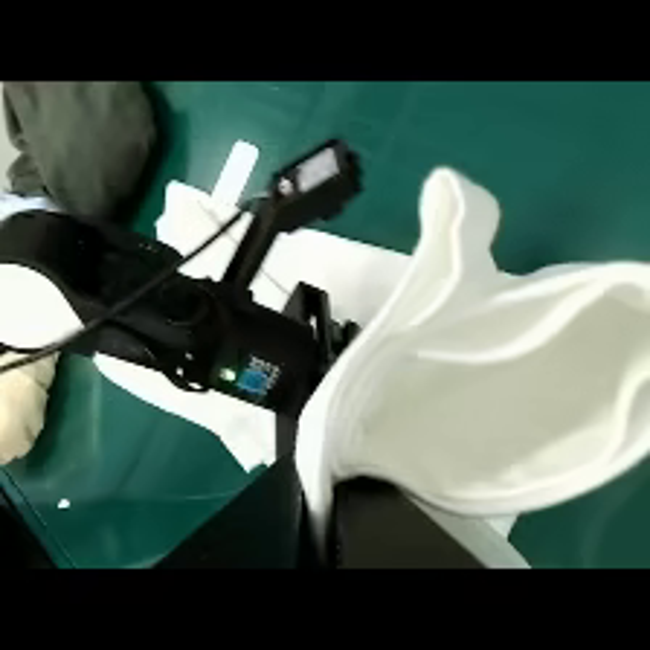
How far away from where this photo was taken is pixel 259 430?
50.1 cm

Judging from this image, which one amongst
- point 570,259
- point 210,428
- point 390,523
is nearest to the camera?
point 390,523

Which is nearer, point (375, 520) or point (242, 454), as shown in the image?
point (375, 520)

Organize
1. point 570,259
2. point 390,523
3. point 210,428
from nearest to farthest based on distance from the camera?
point 390,523 → point 570,259 → point 210,428

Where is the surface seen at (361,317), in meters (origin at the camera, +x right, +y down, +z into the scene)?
(0.055, -0.030, 0.461)

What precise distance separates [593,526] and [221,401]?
28.2 cm

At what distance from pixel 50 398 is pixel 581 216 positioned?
0.529 meters

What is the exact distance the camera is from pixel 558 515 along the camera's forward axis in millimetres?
367

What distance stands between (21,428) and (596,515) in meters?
0.535

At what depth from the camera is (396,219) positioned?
454 millimetres

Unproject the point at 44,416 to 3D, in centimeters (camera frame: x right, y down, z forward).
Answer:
(-24.6, 5.7, 69.1)

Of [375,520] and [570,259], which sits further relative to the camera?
[570,259]

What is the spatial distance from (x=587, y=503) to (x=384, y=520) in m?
0.284

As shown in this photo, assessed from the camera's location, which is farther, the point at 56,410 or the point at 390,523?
the point at 56,410

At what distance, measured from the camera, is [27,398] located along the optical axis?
2.198 feet

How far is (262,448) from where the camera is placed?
1.631 feet

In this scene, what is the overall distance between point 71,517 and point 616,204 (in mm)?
529

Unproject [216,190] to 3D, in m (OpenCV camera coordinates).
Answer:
(-0.057, -0.148, 0.573)

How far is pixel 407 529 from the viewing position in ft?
0.374

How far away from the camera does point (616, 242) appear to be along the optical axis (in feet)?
1.195

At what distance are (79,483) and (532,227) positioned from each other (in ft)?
1.528

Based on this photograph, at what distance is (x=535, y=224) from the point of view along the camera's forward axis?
39.3 cm

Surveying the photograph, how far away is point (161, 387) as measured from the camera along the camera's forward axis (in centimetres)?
57.9
